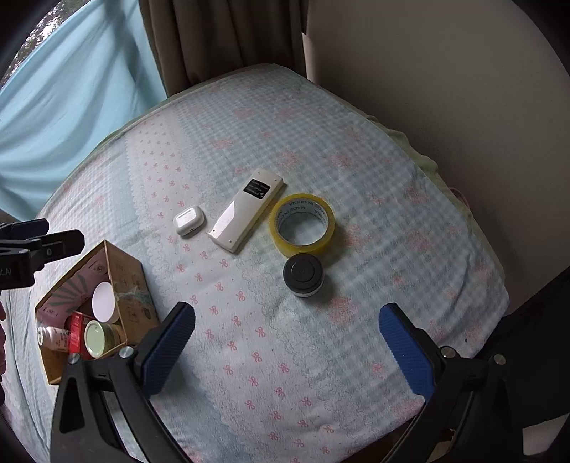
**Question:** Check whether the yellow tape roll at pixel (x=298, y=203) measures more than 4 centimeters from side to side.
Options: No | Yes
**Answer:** Yes

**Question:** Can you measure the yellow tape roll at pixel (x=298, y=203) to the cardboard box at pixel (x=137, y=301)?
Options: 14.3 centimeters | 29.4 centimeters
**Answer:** 29.4 centimeters

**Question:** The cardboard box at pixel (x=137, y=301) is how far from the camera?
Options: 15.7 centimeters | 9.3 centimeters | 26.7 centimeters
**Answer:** 26.7 centimeters

